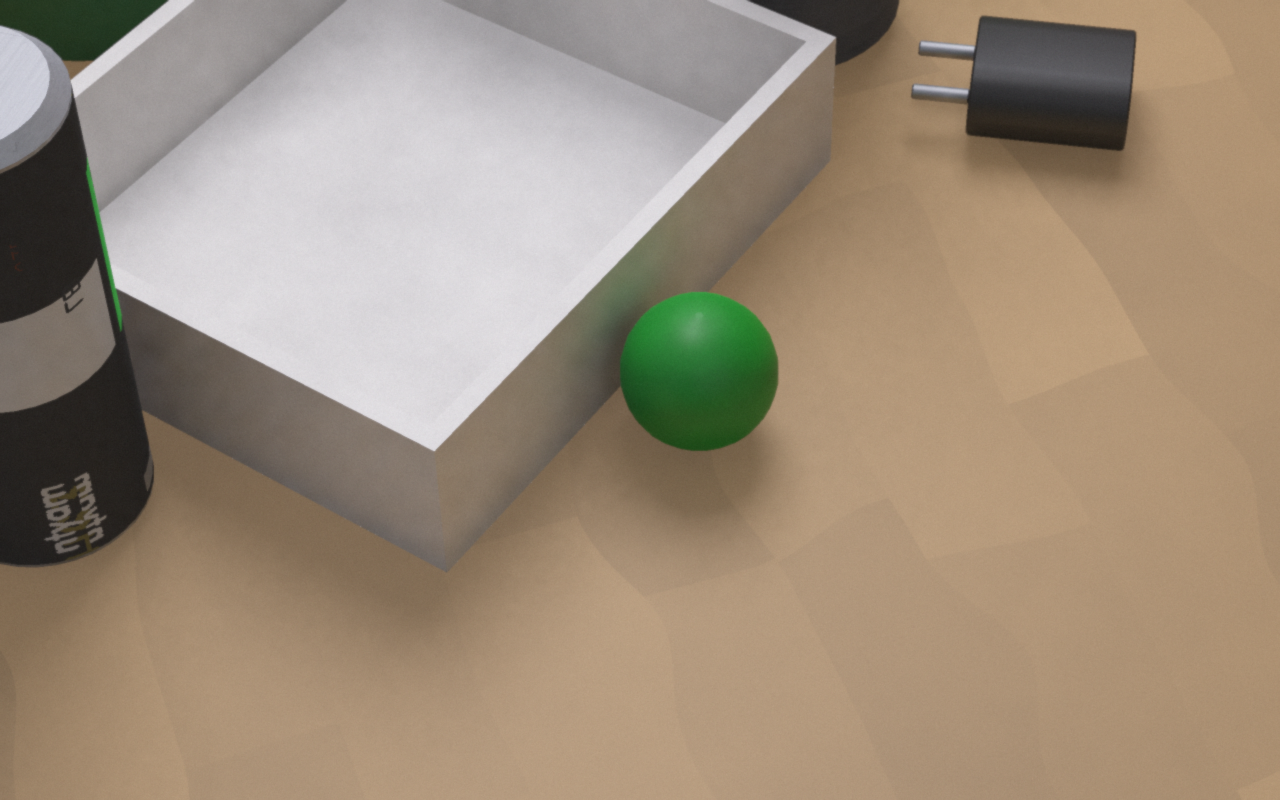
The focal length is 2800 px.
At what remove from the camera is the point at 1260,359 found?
0.726 meters

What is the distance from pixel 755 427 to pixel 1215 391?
12.1 cm

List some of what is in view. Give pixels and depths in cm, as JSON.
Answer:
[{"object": "charger", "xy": [1042, 82], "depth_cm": 76.8}]

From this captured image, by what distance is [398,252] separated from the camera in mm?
755

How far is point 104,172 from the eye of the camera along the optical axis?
762mm

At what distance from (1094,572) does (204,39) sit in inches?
11.33

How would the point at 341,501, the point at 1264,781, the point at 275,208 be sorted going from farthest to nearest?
the point at 275,208, the point at 341,501, the point at 1264,781

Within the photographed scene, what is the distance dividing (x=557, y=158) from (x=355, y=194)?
0.057 m

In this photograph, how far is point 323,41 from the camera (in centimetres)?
81.5

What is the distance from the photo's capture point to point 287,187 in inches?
30.43

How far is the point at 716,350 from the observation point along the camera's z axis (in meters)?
0.680

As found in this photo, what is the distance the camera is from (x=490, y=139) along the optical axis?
785mm

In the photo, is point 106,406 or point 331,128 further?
point 331,128

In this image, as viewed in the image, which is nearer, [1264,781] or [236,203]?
[1264,781]

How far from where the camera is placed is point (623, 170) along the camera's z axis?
2.544 feet

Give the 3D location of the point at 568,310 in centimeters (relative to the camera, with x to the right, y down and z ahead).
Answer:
(-1.7, -2.2, 68.0)

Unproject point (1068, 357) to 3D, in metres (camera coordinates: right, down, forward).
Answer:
(0.112, -0.011, 0.728)

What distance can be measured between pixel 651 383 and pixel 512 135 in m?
0.130
